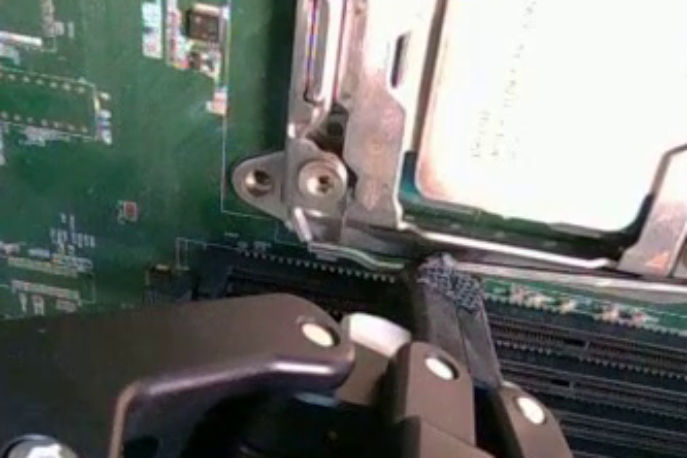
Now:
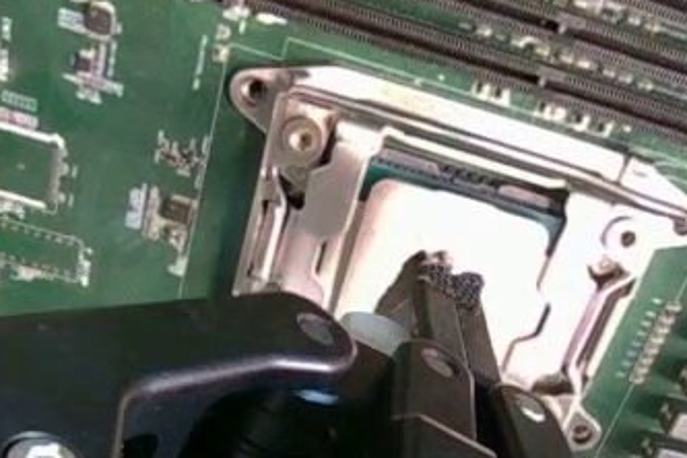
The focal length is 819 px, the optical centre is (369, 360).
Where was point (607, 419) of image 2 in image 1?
out of view
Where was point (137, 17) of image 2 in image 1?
out of view
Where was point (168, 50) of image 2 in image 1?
out of view
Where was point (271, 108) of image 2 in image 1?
out of view
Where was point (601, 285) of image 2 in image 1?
out of view
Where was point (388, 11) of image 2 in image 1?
out of view
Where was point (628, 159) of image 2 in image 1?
out of view
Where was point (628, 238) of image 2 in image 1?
out of view
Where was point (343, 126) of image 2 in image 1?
out of view
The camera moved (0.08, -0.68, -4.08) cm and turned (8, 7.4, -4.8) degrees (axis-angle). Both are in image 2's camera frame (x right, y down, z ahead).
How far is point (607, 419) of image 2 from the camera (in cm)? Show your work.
In image 1: out of view, so can't triangulate
Depth by eye ≈ 19.7 cm
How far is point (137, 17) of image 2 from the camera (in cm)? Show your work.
In image 1: out of view, so can't triangulate
Depth by eye ≈ 16.0 cm
